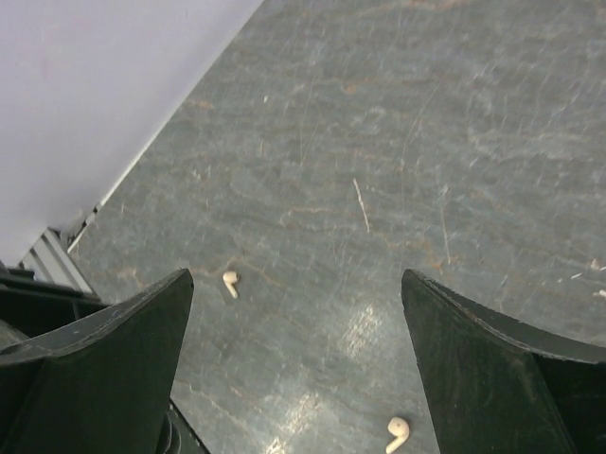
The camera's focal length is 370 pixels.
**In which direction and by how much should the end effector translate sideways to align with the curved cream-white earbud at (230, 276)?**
Left 81 millimetres.

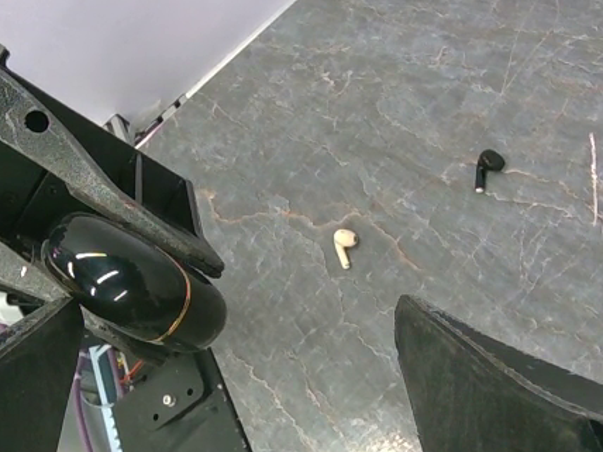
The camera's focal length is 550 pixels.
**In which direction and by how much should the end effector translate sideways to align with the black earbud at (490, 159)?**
Right 183 millimetres.

